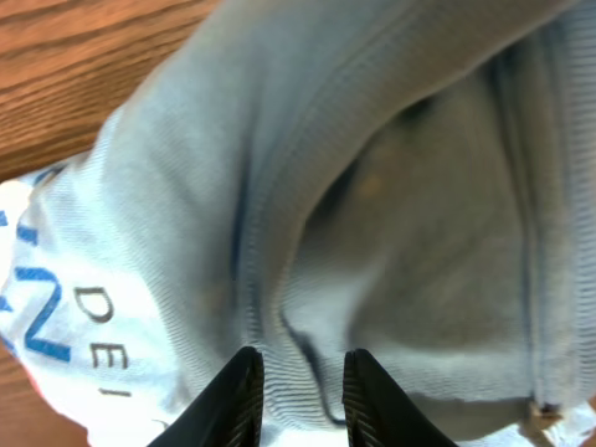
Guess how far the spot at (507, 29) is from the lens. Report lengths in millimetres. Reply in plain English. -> Approximately 74 millimetres.
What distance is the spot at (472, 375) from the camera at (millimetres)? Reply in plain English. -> Approximately 93 millimetres.
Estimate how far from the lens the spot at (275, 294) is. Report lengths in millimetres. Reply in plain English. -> About 101 millimetres.
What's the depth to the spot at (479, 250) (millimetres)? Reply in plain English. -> Somewhere near 85 millimetres.
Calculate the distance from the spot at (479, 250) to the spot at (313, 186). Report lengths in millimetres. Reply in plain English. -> Around 38 millimetres.
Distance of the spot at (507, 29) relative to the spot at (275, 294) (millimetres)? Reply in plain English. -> I'd say 75 millimetres.
